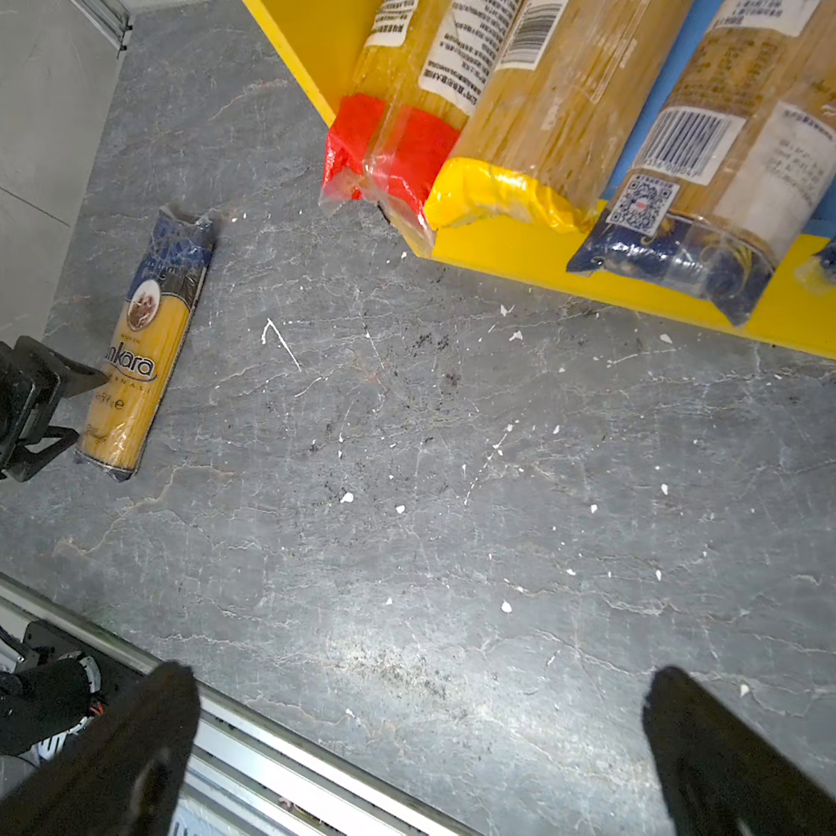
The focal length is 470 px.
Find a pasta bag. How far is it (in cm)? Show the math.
Location: (782, 85)
Opposite edges: (674, 89), (829, 181)
Apparent size = sqrt((829 - 674)^2 + (181 - 89)^2) = 180 px
Physical size ≈ 7.3 cm
Distance = focal length * physical size / apparent size = 470 * 7.3 / 180 = 19.1 cm
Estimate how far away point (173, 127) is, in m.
0.57
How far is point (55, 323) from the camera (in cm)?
59.6
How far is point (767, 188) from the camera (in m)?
0.19
